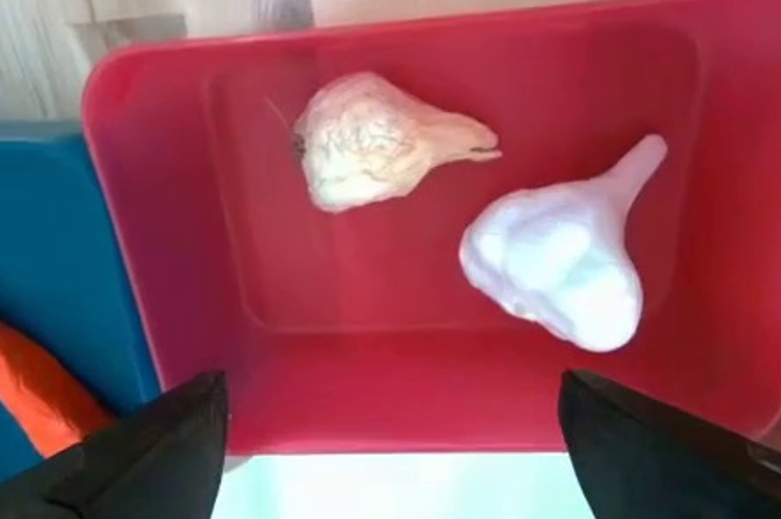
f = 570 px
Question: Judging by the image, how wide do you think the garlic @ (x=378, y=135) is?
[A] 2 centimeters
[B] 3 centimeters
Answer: [B] 3 centimeters

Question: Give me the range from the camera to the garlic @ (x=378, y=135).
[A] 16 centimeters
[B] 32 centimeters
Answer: [A] 16 centimeters

